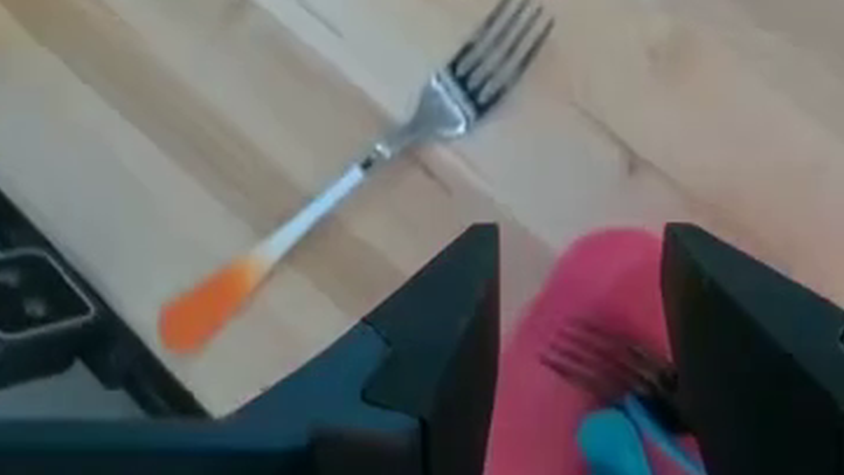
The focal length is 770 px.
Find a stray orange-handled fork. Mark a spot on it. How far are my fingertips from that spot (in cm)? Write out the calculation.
Where the fingertips would meet: pixel (602, 265), depth ≈ 10.9 cm
Stray orange-handled fork: pixel (466, 90), depth ≈ 28.7 cm
Forward = object depth - fingertip depth = 28.7 - 10.9 = 17.8 cm
Right of the fingertips ≈ -3.4 cm
Down from the fingertips ≈ -3.5 cm
Straight-line distance = √(forward² + right² + down²) = √(17.8² + (-3.4)² + (-3.5)²) = 18.5 cm
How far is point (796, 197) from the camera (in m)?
0.255
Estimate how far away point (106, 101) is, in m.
0.329
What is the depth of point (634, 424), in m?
0.259
